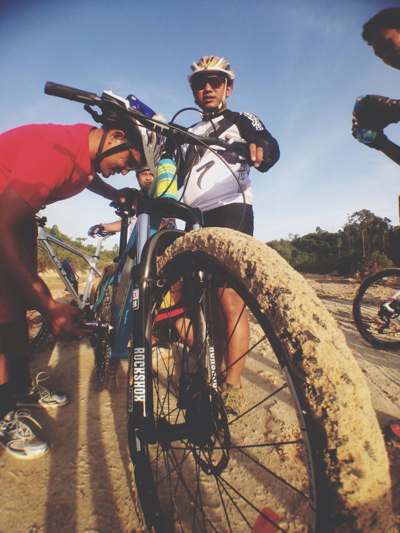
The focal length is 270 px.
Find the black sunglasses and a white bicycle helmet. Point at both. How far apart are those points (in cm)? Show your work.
Black sunglasses: pixel (209, 80), depth ≈ 118.3 cm
White bicycle helmet: pixel (213, 68), depth ≈ 116.0 cm
Difference across the image ≈ 4.1 cm
Depth difference = 118.3 − 116.0 = 2.3 cm
Straight-line distance = √(difference across the image² + depth difference²) = √(4.1² + 2.3²) = 4.7 cm
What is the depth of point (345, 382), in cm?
39.3
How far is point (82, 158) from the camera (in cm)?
84.9
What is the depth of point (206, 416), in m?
0.62
